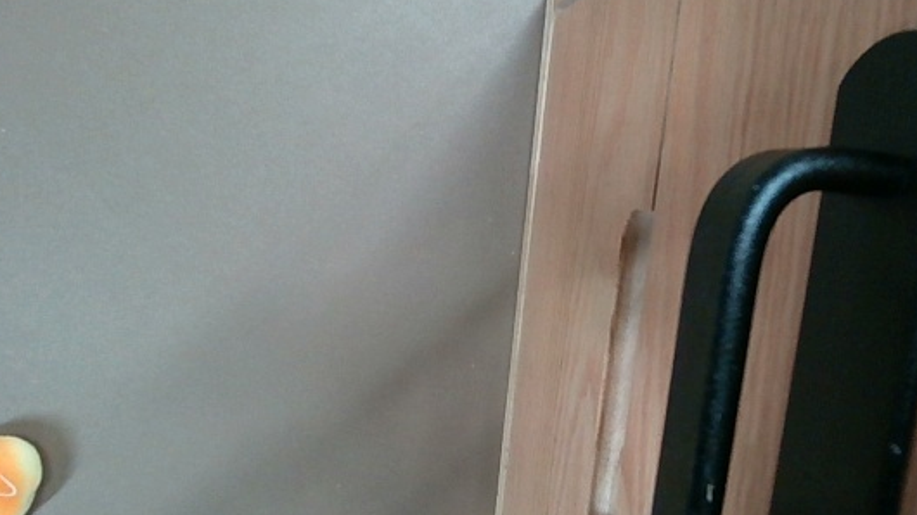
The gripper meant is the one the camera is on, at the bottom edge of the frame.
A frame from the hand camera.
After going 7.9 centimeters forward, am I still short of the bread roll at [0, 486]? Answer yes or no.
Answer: Yes.
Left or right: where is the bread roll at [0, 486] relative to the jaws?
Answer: Left.
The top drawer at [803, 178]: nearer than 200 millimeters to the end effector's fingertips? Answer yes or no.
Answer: Yes.
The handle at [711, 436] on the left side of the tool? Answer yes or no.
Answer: No.
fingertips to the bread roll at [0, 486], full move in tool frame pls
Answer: Left 22.1 centimeters, down 5.4 centimeters, forward 12.4 centimeters.
